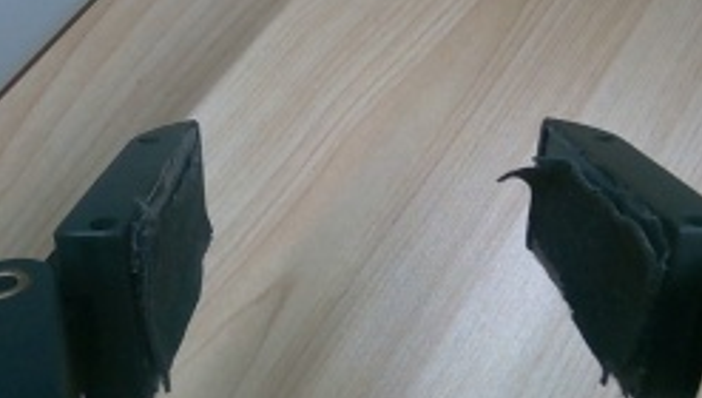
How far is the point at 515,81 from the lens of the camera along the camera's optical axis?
0.193 meters

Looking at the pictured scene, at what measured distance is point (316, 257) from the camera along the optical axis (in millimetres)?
168

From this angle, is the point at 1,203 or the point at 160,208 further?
the point at 1,203

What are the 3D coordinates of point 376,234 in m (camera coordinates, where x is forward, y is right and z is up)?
(0.173, 0.007, -0.010)

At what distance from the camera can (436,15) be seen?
0.195 metres

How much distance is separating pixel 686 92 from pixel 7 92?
0.679 feet

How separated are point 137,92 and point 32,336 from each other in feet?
0.406

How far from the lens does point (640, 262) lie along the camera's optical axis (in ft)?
0.252

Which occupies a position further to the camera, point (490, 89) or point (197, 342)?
point (490, 89)

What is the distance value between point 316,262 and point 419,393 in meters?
0.043

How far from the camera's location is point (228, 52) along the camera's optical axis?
181 mm

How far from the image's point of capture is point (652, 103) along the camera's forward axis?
0.198m

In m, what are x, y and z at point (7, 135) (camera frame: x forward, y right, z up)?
(0.165, -0.094, 0.018)

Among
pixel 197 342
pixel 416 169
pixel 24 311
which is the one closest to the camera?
pixel 24 311

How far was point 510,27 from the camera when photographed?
0.198 meters

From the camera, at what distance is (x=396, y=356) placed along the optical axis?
0.539 feet

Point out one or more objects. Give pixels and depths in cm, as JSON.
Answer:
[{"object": "table", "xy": [407, 7], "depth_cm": 19.5}]

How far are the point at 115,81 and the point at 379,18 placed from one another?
8.2 cm
